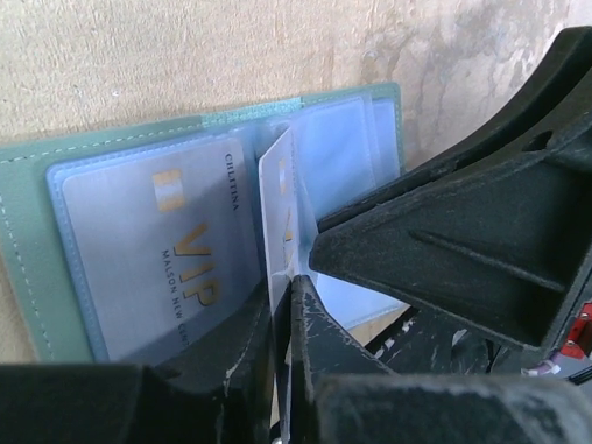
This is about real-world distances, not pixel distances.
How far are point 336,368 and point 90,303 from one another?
0.073 metres

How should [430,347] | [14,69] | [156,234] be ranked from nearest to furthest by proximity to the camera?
[14,69], [156,234], [430,347]

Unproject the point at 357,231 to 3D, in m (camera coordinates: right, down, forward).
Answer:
(0.020, 0.003, 0.150)

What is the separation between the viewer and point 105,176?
0.378 ft

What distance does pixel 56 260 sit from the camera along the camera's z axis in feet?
0.372

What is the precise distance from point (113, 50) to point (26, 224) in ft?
0.164

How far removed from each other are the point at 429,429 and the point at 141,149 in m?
0.110

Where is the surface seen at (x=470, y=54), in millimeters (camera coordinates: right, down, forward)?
(95, -91, 240)

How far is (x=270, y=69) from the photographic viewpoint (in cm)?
15.5

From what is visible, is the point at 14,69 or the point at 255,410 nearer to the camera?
the point at 255,410

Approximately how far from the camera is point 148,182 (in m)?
0.124

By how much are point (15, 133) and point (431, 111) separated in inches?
7.14

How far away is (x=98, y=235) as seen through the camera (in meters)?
0.117

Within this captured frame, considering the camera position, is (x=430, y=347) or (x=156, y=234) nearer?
(x=156, y=234)

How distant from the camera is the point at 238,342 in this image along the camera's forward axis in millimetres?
89

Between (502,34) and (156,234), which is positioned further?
(502,34)

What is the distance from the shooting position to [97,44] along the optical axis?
0.384 feet

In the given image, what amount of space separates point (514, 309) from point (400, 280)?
0.124ft

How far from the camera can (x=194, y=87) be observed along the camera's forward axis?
0.137m

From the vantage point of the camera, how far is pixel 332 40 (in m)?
0.172

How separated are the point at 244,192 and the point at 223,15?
0.055 meters

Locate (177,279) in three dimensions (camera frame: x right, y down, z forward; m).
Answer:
(-0.035, 0.017, 0.135)

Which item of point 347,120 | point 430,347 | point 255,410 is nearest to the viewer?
point 255,410
